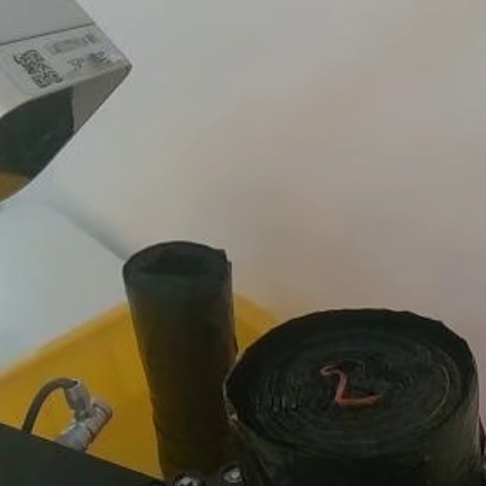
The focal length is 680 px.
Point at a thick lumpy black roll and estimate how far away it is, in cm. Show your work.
Location: (351, 403)
Endpoints: (241, 444), (477, 429)
Size in the image = √((477 − 241)² + (444 − 429)²) = 236 px
Actual size ≈ 4.3 cm
Depth = focal length × actual size ÷ size in the image = 680 × 4.3 ÷ 236 = 12.4 cm
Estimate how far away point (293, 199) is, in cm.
40.1
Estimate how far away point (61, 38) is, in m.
0.12
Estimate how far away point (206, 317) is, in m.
0.29
